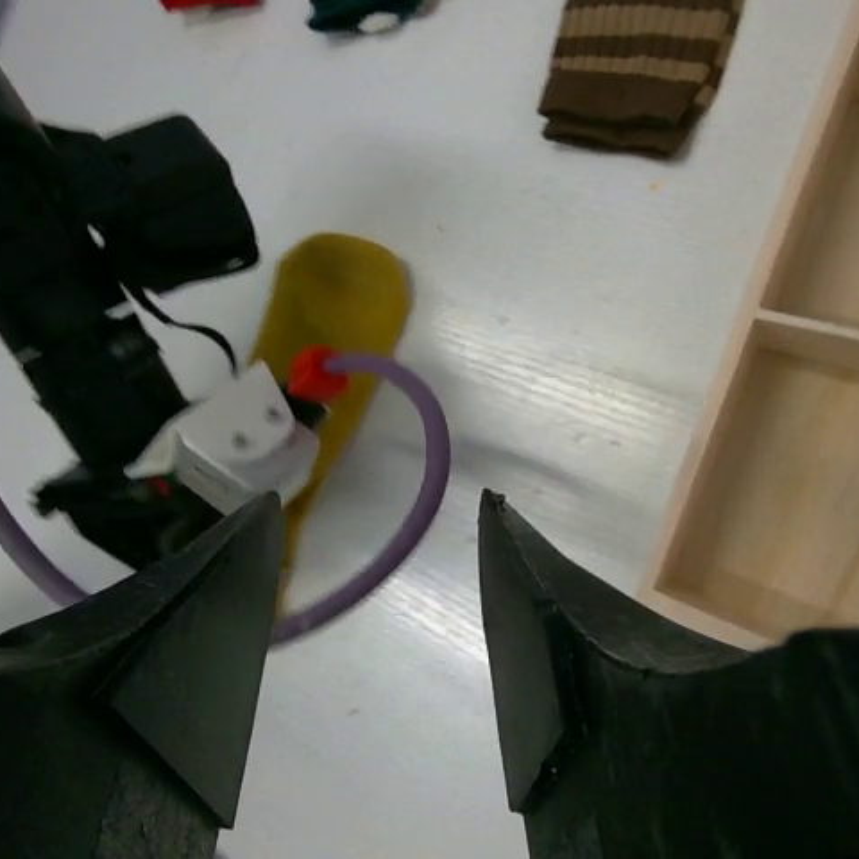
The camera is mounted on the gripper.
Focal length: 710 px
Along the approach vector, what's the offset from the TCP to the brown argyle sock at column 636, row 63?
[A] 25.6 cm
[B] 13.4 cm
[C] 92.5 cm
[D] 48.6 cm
A
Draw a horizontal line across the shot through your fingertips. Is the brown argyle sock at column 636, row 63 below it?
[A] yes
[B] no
B
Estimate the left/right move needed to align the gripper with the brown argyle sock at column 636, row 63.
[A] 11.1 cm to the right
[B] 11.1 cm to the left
A
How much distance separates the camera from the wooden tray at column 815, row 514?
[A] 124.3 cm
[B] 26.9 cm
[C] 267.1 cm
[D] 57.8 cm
B
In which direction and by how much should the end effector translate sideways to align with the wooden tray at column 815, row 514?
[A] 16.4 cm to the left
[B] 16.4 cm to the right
B
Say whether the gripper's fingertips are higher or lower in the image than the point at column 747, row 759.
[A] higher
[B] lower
A
